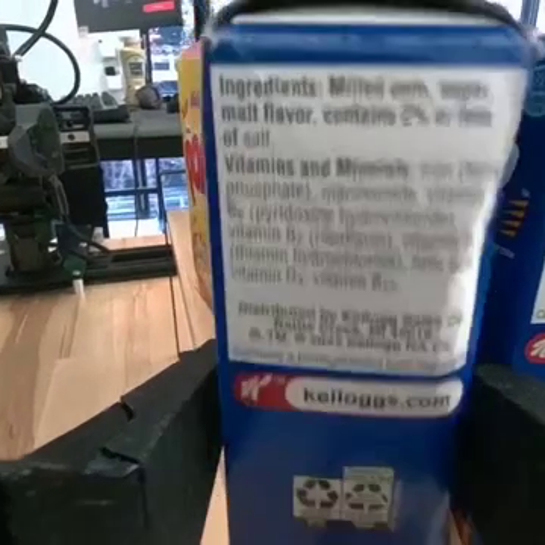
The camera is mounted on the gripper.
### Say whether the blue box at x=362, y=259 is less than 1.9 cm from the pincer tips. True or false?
false

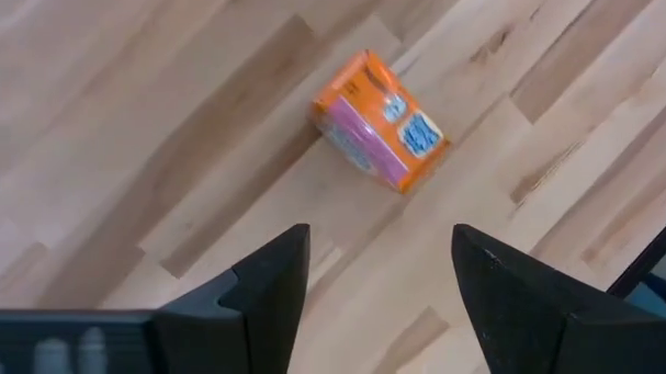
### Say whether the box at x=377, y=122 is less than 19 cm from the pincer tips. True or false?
true

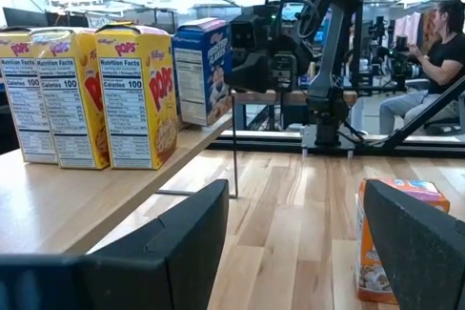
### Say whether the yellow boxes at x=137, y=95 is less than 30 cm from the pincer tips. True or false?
true

